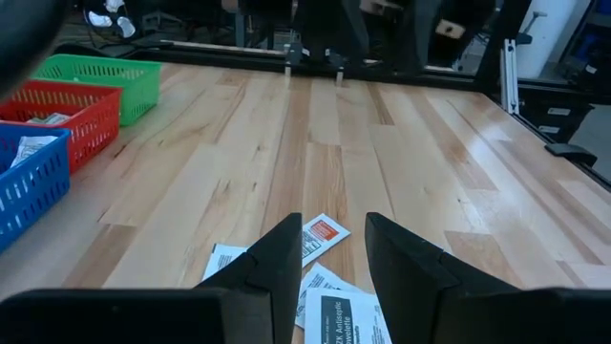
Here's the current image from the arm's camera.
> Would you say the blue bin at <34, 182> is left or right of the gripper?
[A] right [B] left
B
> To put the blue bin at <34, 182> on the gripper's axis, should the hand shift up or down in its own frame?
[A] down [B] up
A
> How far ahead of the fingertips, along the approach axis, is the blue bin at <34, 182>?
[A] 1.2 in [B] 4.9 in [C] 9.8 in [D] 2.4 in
B
